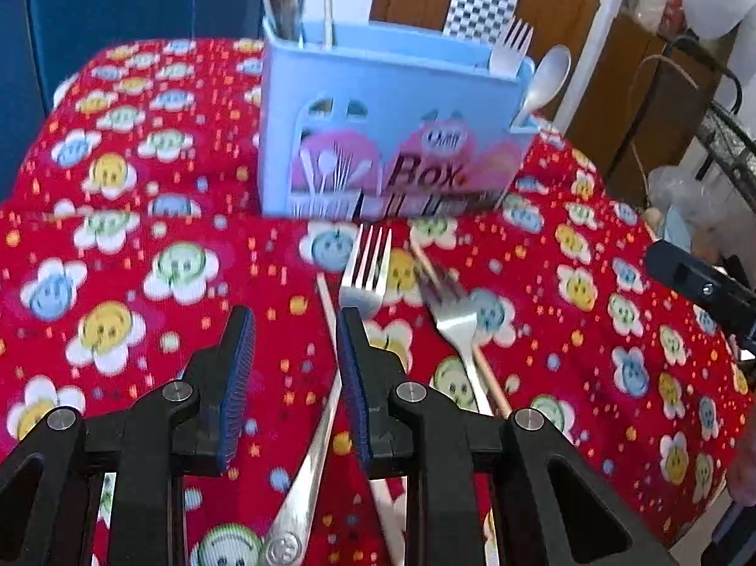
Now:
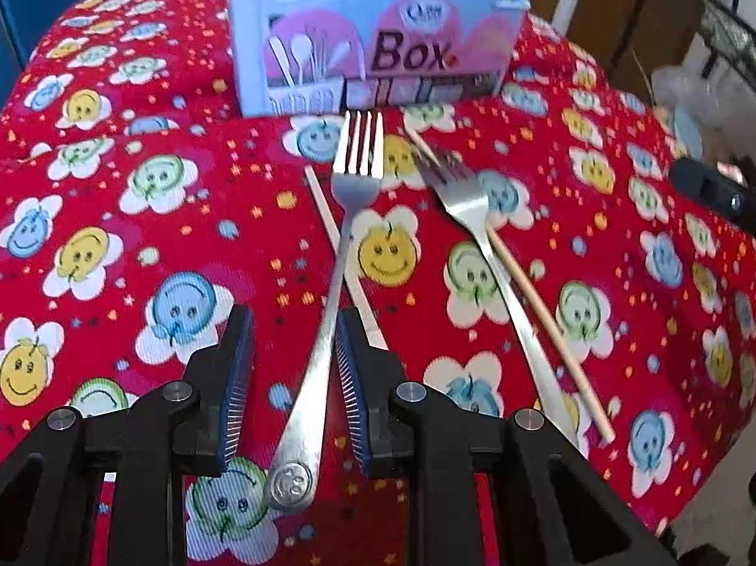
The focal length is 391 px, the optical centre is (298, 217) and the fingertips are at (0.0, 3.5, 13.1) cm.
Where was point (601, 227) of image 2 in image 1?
[576, 344]
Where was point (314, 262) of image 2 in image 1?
[319, 366]
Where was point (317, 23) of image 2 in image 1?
[345, 142]
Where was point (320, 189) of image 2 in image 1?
[329, 298]
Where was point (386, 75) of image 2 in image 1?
[400, 191]
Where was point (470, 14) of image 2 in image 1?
[484, 139]
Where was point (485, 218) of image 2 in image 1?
[472, 337]
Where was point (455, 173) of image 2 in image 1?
[450, 293]
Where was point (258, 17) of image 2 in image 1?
[292, 128]
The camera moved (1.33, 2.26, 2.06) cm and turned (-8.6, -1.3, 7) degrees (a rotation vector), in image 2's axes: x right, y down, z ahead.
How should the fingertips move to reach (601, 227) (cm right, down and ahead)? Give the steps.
In image 1: (576, 344)
Lens distortion: too large to triangulate
Depth: about 16.6 cm
Right of the camera: about 16.5 cm
Down from the camera: about 0.6 cm
Offset = (right, down, depth) - fingertips = (16.5, 0.6, 16.6) - (0.0, 3.5, 13.1) = (16.5, -2.9, 3.5) cm
Between the fingers? no
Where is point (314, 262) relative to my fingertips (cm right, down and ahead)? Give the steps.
In image 1: (319, 366)
Lens distortion: too large to triangulate
Depth: about 15.7 cm
Right of the camera = (x - centre x) * depth / focal length = (314 - 298) * 15.7 / 391 = 0.6 cm
Down from the camera = (y - centre y) * depth / focal length = (262 - 217) * 15.7 / 391 = 1.8 cm
Offset = (right, down, depth) - fingertips = (0.6, 1.8, 15.7) - (0.0, 3.5, 13.1) = (0.6, -1.7, 2.6) cm
Between the fingers? no
